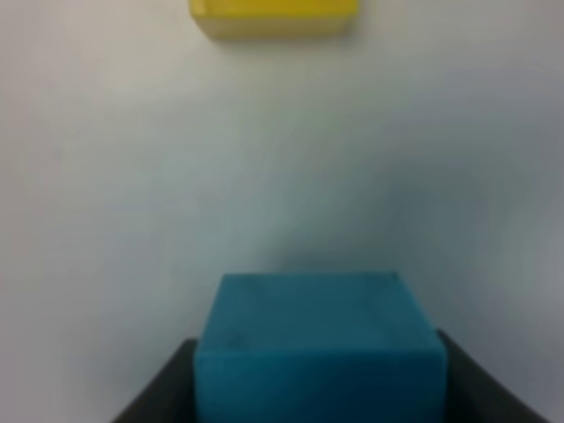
How far off is the spot at [140, 164] from whoever took this picture?
~6.8 inches
Point to the yellow cube, then give the depth in inches. Don't guess: give 'none' if it isn't shown.
[276, 11], 5.6 inches
Estimate the distance from the camera to the spot at [519, 369].
~3.9 inches
